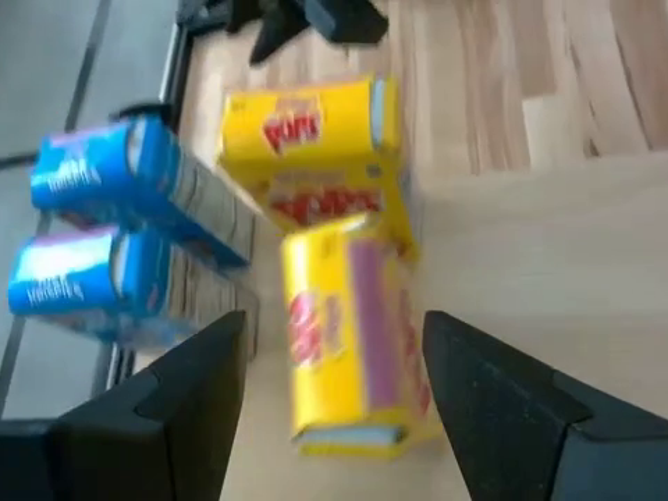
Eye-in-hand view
depth check: the surface at (205, 128) beyond the yellow box @ (347, 343)? Answer in JSON.
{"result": true}
depth check: the surface at (96, 52) beyond the surface at (550, 411)? Answer in JSON.
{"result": true}
depth check: the surface at (510, 387) beyond the surface at (61, 337)? Answer in JSON.
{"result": false}
depth check: the surface at (198, 135) beyond the surface at (10, 405)? Answer in JSON.
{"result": false}
Straight-line distance, the surface at (198, 135) to the yellow box @ (347, 343), in mm? Answer in JSON.
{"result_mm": 481}
Estimate the real-world distance between the surface at (96, 52) and the surface at (10, 405). In mm, please. Answer in JSON.
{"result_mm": 1777}
